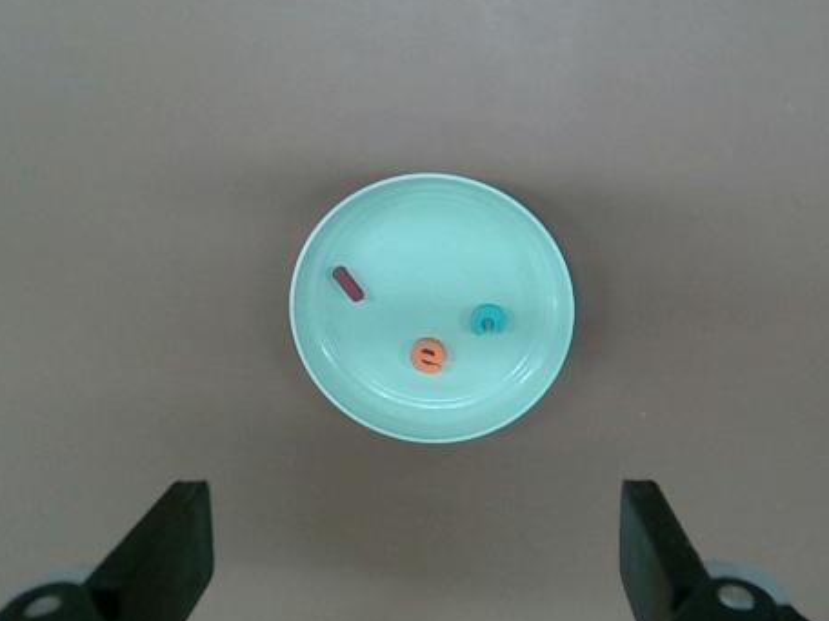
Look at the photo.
By my estimate, the green plate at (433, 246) is 50.1 cm from the camera.
In the camera picture, the vertical way to aim at the green plate is up.
